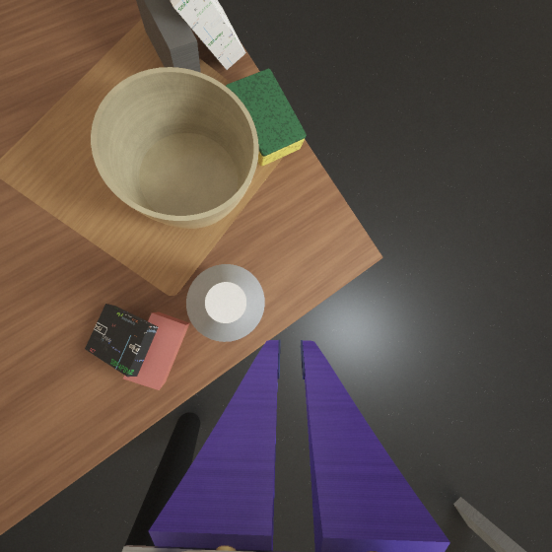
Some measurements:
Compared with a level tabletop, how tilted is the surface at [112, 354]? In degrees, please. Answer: 33°
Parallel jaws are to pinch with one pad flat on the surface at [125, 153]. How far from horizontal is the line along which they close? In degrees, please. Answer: 11°
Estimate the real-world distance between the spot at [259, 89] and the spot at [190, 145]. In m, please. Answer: 0.110 m
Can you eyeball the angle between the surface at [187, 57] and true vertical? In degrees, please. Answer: 0°
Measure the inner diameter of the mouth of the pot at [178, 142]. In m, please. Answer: 0.145 m
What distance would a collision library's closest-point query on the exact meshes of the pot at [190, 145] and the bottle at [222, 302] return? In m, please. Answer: 0.049 m
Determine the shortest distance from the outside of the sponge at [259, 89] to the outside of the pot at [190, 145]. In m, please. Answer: 0.018 m
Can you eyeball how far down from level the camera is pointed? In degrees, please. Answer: 79°
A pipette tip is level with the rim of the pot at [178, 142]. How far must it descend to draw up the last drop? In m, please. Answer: 0.080 m
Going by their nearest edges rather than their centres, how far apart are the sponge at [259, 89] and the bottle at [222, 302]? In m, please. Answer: 0.149 m
